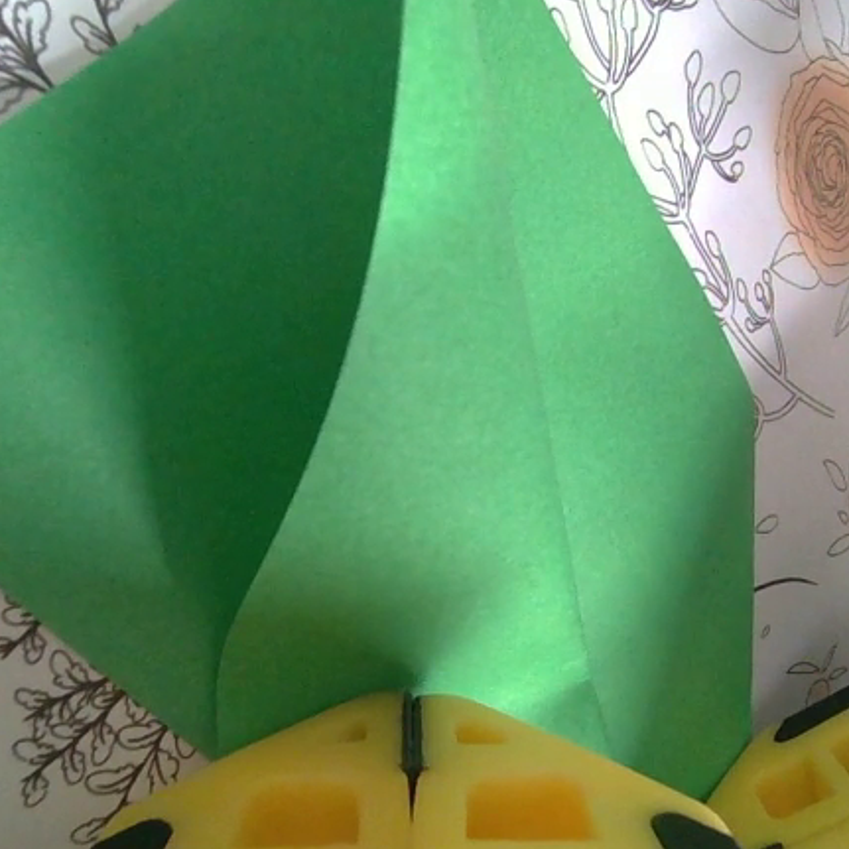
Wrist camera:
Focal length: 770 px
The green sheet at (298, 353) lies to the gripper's left.
